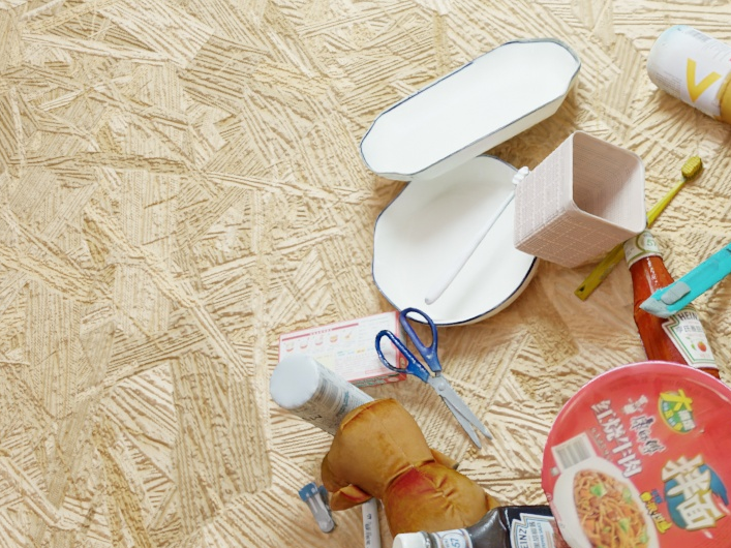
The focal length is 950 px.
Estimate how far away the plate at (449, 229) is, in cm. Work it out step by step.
Opposite edges: (474, 158), (474, 323)
True size ≈ 18.3 cm
Apparent size = 323 − 158 = 165 px
Distance from the camera = focal length × true size ÷ apparent size = 950 × 18.3 ÷ 165 = 105.4 cm
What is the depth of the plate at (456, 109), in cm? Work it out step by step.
Opposite edges: (368, 168), (575, 53)
True size ≈ 26.8 cm
Apparent size = √((575 − 368)² + (168 − 53)²) = 237 px
Distance from the camera = focal length × true size ÷ apparent size = 950 × 26.8 ÷ 237 = 107.4 cm
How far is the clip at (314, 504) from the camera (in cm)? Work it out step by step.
Opposite edges: (306, 484), (335, 528)
True size ≈ 5.7 cm
Apparent size = √((335 − 306)² + (528 − 484)²) = 53 px
Distance from the camera = focal length × true size ÷ apparent size = 950 × 5.7 ÷ 53 = 102.2 cm
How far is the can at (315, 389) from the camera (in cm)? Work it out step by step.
Opposite edges: (277, 364), (351, 412)
True size ≈ 9.1 cm
Apparent size = √((351 − 277)² + (412 − 364)²) = 88 px
Distance from the camera = focal length × true size ÷ apparent size = 950 × 9.1 ÷ 88 = 98.2 cm
